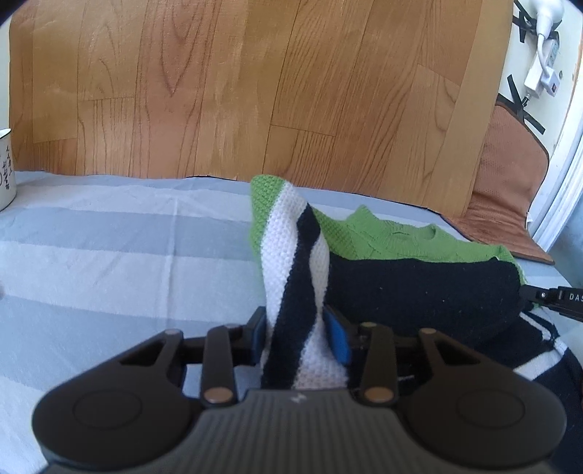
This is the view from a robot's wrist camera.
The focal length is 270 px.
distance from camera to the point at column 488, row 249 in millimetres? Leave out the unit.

292

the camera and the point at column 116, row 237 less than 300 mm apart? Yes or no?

yes

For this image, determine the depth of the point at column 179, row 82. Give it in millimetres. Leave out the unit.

248

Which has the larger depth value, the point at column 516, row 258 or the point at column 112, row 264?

point at column 516, row 258

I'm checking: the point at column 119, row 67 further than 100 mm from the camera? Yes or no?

yes

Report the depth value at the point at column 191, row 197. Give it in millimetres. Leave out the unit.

269

